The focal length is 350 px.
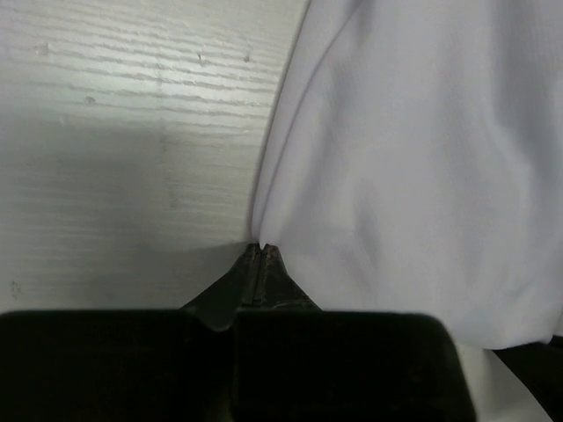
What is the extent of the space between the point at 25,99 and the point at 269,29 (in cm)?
8.7

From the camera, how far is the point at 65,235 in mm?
123

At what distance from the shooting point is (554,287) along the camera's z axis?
19.7 cm

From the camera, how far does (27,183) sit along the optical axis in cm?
11.5

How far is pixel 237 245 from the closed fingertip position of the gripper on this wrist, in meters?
0.01

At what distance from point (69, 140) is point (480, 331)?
0.732ft

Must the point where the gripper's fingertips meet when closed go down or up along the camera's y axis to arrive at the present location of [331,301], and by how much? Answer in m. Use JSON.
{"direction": "down", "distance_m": 0.025}

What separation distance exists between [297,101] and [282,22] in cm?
3.0

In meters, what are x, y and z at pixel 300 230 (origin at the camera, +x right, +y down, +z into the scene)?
(0.011, 0.007, 0.148)

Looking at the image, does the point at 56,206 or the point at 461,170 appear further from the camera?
the point at 461,170

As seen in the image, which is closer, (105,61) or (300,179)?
(105,61)

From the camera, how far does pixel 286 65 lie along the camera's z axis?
13.5 cm

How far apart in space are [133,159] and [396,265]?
12.5 cm

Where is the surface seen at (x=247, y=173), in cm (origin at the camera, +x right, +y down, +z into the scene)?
(-1.1, -1.6, 14.0)

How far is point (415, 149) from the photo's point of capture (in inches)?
6.09

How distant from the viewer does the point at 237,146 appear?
13.6 centimetres

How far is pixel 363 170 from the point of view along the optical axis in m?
0.15

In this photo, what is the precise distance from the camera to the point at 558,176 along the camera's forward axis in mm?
172

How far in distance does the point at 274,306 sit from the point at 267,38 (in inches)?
3.98

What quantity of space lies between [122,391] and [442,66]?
165 millimetres

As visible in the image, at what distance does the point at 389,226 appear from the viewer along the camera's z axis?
6.28 inches

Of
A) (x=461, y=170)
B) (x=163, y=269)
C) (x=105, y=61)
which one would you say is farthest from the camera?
(x=461, y=170)

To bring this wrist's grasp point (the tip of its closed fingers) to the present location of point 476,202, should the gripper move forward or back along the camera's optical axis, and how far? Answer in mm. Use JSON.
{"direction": "forward", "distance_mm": 20}

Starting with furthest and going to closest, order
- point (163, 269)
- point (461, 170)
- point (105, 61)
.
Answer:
point (461, 170) > point (163, 269) > point (105, 61)

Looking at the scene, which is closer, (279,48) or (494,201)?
(279,48)

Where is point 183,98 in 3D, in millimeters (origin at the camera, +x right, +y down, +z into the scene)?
(-33, -42, 125)

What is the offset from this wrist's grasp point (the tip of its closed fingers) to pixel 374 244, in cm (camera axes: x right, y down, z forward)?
(5.1, -0.3, 1.0)
